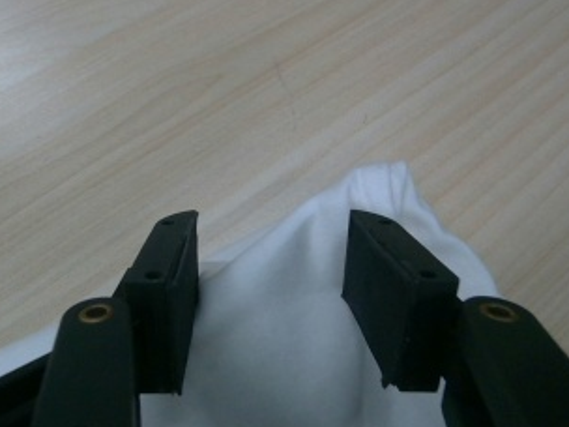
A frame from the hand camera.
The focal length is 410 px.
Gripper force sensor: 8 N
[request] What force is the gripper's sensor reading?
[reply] 8 N
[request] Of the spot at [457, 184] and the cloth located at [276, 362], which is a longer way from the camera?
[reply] the spot at [457, 184]
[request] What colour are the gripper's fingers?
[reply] The gripper's fingers are black.
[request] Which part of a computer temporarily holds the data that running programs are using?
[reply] RAM (random-access memory)
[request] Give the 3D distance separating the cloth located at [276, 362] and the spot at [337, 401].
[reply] 0.019 metres
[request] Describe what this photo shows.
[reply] Two black gripper fingers reach in from the bottom of the view, one on each side of a piece of white fabric. The fabric is bunched up between them and lies on a pale surface with a wood grain.
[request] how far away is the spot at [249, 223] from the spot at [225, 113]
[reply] 0.051 metres
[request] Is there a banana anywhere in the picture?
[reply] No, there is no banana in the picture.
